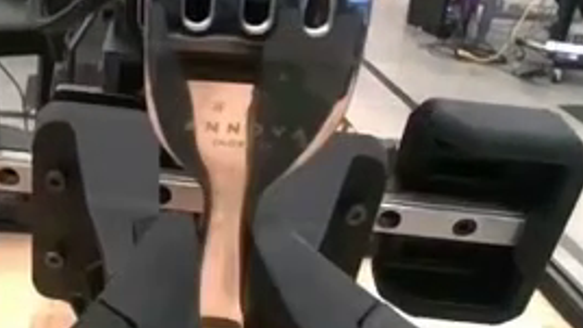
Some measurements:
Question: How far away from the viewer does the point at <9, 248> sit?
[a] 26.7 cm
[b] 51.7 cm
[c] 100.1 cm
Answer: [b]

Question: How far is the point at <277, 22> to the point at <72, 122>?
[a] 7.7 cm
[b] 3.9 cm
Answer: [a]

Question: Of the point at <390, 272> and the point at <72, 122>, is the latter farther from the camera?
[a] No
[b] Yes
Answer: [a]

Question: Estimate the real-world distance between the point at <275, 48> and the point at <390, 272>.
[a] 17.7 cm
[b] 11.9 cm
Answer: [b]

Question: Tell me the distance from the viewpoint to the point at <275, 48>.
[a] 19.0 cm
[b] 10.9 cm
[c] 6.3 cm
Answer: [b]

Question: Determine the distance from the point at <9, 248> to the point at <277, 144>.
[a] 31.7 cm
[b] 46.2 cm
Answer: [b]

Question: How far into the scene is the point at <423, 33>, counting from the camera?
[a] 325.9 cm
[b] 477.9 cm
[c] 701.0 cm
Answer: [b]

